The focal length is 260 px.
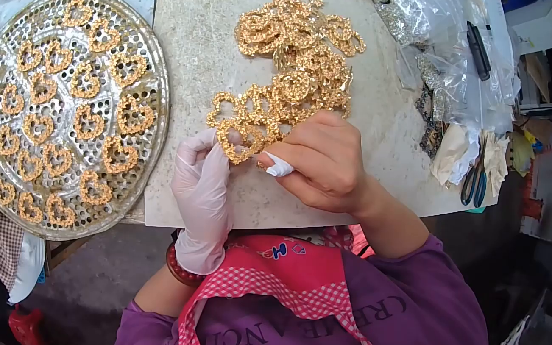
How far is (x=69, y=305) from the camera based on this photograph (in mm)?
919

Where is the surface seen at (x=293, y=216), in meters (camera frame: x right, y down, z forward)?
(0.024, 0.058, 0.349)

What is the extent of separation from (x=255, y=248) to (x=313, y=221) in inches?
3.46

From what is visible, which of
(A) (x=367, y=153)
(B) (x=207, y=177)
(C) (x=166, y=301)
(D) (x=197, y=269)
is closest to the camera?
(B) (x=207, y=177)

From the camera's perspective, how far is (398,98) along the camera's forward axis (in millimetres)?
376

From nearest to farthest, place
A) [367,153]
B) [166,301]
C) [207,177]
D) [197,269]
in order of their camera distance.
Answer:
[207,177]
[197,269]
[166,301]
[367,153]

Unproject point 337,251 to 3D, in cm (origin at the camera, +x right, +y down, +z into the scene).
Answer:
(8.0, 9.8, 31.3)

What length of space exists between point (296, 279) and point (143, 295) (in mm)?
236

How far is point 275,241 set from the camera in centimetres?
35.2

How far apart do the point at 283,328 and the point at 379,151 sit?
277 millimetres

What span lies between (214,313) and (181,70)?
28.8 cm

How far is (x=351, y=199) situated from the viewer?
0.780ft

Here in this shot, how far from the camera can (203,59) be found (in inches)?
11.65

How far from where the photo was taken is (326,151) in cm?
21.5

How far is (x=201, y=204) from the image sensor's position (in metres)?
0.248

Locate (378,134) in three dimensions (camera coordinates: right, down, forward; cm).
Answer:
(15.7, -5.5, 37.2)

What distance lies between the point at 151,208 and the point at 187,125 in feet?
0.374

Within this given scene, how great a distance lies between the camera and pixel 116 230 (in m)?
0.976

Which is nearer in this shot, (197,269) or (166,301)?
(197,269)

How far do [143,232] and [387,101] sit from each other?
1065mm

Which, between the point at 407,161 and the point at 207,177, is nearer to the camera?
the point at 207,177

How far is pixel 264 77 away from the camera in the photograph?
318 mm

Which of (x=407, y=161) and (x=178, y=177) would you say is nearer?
(x=178, y=177)
